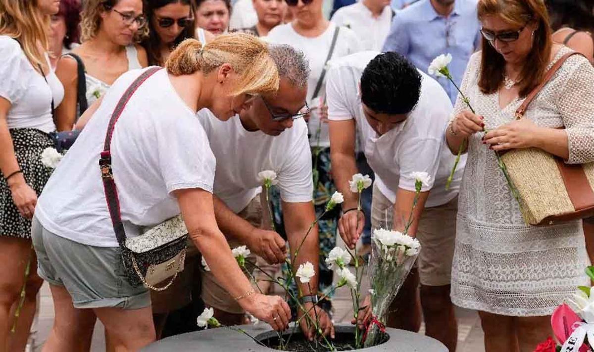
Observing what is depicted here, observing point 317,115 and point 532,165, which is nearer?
point 532,165

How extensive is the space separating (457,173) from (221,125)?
1119 mm

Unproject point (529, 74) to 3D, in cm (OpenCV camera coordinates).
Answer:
(83, -36, 371)

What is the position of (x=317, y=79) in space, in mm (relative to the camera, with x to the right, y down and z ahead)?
(104, -502, 5414)

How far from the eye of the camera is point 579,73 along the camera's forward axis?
3.62 m

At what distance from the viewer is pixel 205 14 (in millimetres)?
5578

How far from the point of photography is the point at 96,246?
126 inches

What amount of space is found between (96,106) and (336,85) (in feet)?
3.18

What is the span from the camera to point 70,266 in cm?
323

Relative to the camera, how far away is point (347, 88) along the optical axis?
412cm

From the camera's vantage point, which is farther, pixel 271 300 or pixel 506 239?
pixel 506 239

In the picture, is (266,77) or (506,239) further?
(506,239)

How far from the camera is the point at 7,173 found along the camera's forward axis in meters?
4.17

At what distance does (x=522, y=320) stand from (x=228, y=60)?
5.09 feet

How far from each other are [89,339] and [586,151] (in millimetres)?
1851

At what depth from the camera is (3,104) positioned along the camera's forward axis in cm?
411

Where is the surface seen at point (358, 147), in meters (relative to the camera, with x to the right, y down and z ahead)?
(0.34, -0.16, 5.80)

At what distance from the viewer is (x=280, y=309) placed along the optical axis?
10.1 ft

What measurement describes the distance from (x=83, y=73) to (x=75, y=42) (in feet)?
4.04

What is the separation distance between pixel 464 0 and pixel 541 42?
7.69 ft

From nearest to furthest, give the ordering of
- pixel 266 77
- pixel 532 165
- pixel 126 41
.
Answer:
pixel 266 77
pixel 532 165
pixel 126 41

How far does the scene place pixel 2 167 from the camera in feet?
13.7

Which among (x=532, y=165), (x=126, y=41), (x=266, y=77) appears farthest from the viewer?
(x=126, y=41)
